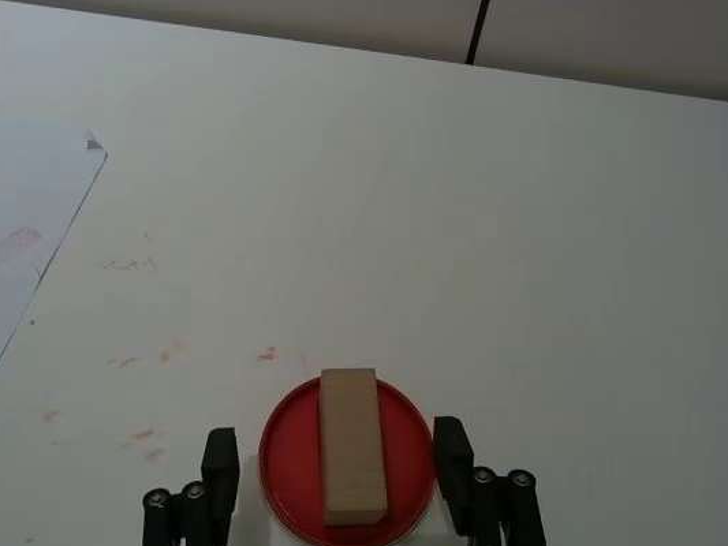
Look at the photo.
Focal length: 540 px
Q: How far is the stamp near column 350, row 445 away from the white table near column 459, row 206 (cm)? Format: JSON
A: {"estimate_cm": 15.0}
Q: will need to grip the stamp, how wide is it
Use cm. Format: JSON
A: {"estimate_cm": 2.0}
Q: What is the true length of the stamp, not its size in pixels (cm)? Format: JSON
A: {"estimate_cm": 5.1}
